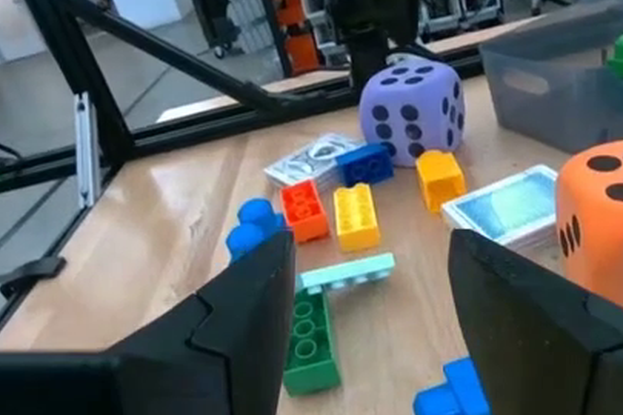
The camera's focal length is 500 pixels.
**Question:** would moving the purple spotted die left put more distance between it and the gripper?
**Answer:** no

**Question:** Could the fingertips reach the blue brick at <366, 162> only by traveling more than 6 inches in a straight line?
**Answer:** yes

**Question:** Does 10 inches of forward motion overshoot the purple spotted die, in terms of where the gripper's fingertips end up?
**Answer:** no

